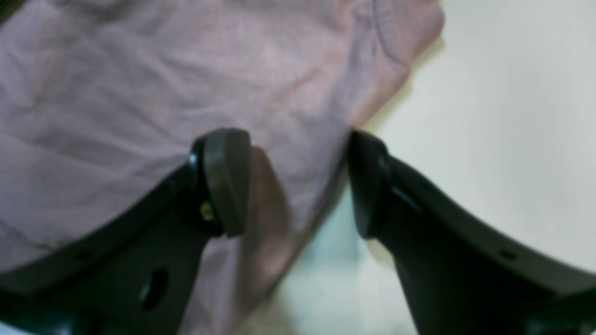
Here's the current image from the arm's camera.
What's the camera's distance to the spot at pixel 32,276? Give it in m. Roughly 0.046 metres.
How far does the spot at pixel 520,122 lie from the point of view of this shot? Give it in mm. Roughly 108 millimetres.
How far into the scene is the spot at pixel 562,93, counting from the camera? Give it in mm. Roughly 106 millimetres.
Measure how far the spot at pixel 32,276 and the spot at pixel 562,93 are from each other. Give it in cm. Roughly 17.9 centimetres.
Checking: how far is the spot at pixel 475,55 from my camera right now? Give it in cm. Roughly 11.0 centimetres.
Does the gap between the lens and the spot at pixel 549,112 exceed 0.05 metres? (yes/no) Yes.
